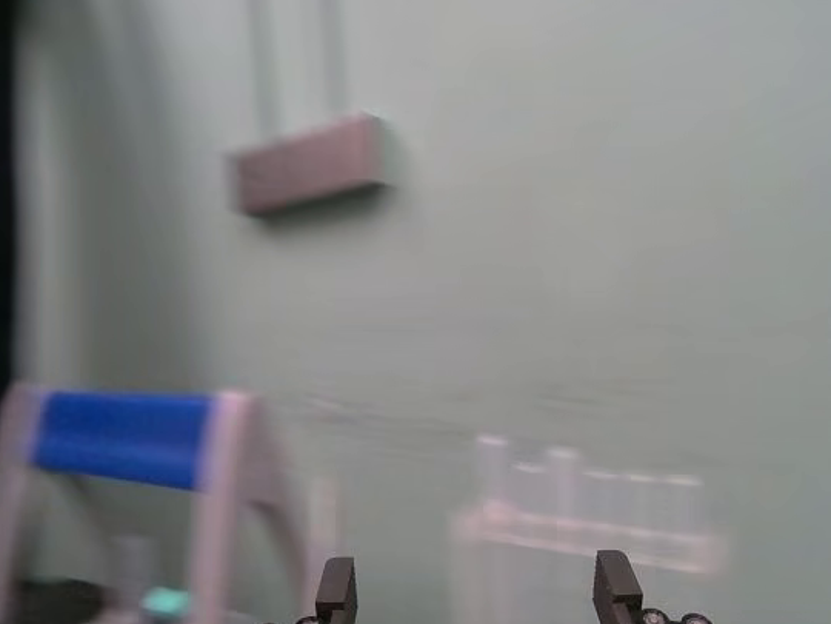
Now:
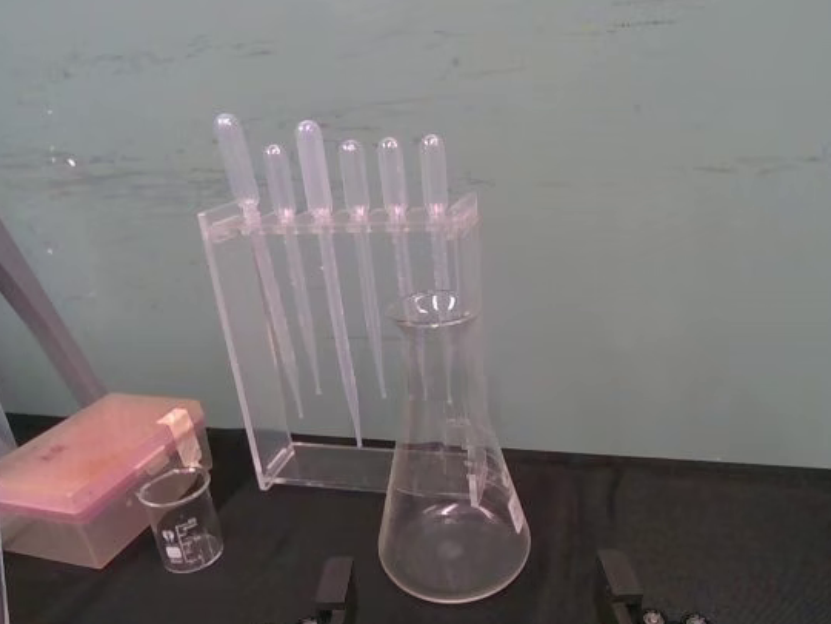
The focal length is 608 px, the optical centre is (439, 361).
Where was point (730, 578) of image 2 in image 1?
out of view
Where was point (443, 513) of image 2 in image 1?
out of view
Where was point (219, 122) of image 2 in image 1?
[483, 441]
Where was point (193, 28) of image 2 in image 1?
[440, 309]
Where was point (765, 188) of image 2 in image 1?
out of view
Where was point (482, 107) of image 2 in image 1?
[701, 390]
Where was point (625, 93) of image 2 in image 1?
out of view
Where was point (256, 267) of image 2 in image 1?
[493, 560]
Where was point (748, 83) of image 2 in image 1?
out of view
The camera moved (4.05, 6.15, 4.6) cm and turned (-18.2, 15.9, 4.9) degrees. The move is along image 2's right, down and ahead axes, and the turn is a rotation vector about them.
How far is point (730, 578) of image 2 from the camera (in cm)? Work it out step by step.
Match in image 1: out of view, so can't triangulate
Estimated depth ~ 31.6 cm
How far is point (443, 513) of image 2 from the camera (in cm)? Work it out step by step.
Match in image 1: out of view, so can't triangulate
Estimated depth ~ 33.4 cm
